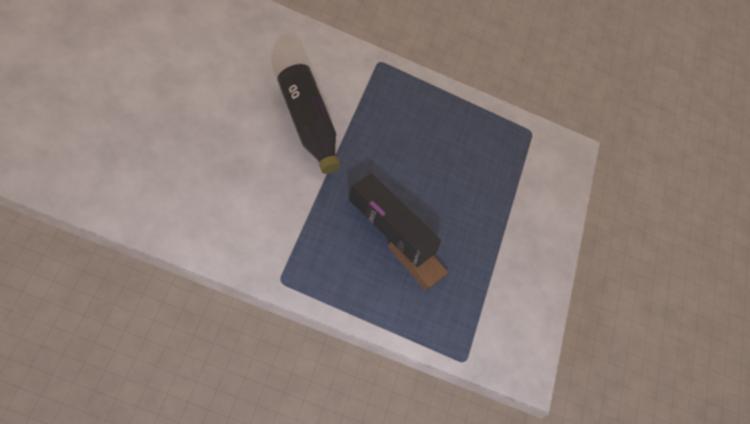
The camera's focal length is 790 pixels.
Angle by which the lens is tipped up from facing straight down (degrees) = 31
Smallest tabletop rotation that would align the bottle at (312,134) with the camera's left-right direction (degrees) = 68
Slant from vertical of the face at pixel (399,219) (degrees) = 80
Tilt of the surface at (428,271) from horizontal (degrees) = 0
